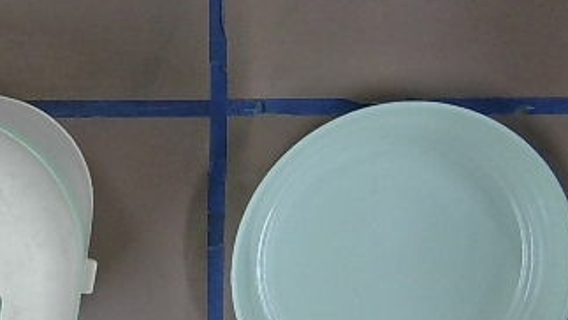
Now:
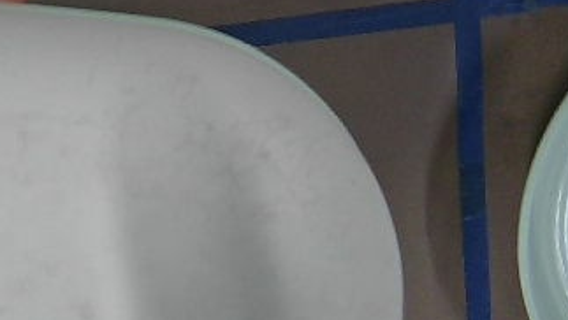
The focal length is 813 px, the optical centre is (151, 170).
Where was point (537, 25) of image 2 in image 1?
[263, 125]
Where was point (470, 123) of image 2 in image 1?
[216, 184]
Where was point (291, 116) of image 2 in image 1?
[16, 173]
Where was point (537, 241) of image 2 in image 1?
[248, 267]
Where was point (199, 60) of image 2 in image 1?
out of view
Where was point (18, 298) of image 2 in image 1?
out of view
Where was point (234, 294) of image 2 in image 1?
out of view
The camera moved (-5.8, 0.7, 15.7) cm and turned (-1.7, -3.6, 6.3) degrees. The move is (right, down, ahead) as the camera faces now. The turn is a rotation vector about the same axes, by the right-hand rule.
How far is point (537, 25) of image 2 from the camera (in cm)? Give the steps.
Match in image 1: (263, 125)
Lens distortion: small
Corrected for the turn = (263, 125) rotated by (1.7, 3.6, -6.3) degrees = (309, 85)
Shift in x = 309 - 537 = -228 px
Pixels from centre = 309 - 151 = 158 px
Depth = (focal length × move right - pixels from centre × move ahead) / shift = (813 × (-5.8) - 158 × 15.7) / (-228) = (-4715.4 - 2480.6) / (-228) = -7196 / (-228) = 31.6 cm
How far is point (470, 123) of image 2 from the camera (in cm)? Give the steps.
Match in image 1: (216, 184)
Lens distortion: small
Corrected for the turn = (216, 184) rotated by (1.7, 3.6, -6.3) degrees = (267, 150)
Shift in x = 267 - 470 = -203 px
Pixels from centre = 267 - 151 = 116 px
Depth = (focal length × move right - pixels from centre × move ahead) / shift = (813 × (-5.8) - 116 × 15.7) / (-203) = (-4715.4 - 1821.2) / (-203) = -6536.6 / (-203) = 32.2 cm
